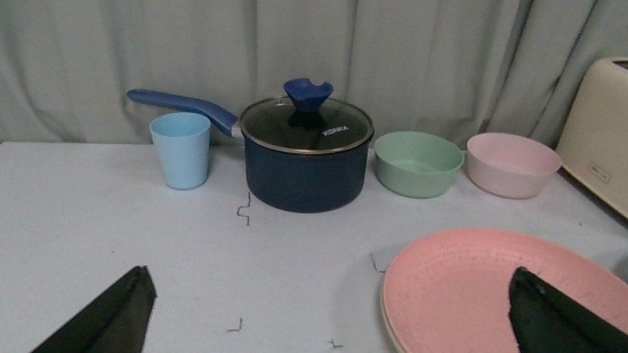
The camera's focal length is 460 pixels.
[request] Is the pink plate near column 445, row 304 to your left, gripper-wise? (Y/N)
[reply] N
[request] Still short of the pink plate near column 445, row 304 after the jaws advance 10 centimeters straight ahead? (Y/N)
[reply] Y
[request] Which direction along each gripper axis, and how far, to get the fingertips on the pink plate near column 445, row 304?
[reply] right: 14.5 centimeters / down: 24.5 centimeters / forward: 22.6 centimeters
